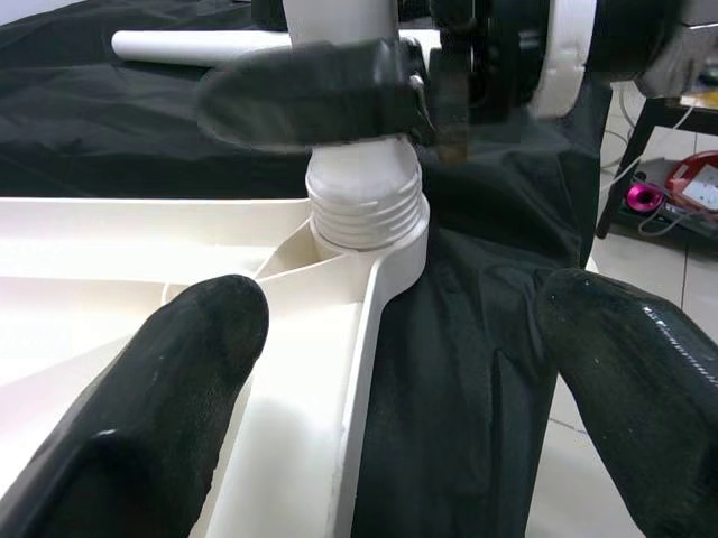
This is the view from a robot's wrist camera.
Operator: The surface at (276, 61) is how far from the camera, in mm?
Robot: about 130 millimeters
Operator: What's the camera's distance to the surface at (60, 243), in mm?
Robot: about 234 millimeters
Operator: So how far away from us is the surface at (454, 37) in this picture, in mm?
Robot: about 132 millimeters
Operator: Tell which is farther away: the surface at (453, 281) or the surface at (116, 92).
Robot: the surface at (116, 92)
